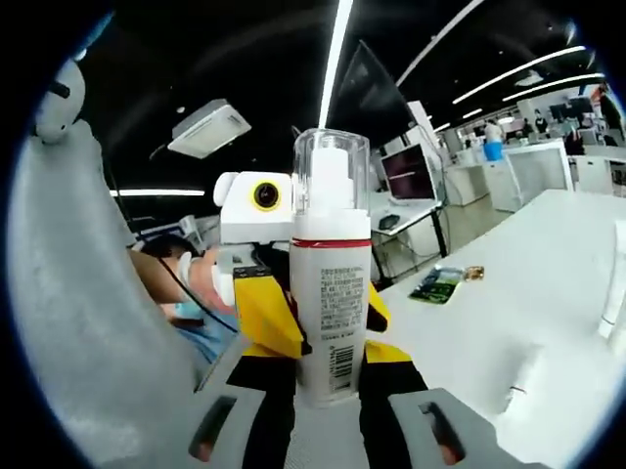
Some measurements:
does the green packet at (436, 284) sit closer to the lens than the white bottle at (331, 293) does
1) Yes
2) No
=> 2)
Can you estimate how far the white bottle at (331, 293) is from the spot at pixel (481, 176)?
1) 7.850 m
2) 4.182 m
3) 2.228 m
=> 2)
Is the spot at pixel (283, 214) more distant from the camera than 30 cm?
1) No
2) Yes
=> 1)
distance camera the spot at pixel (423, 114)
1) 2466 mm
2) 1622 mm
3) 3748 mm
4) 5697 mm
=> 3)
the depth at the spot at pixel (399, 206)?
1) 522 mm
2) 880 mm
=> 2)
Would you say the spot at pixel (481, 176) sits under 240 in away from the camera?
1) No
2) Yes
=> 2)
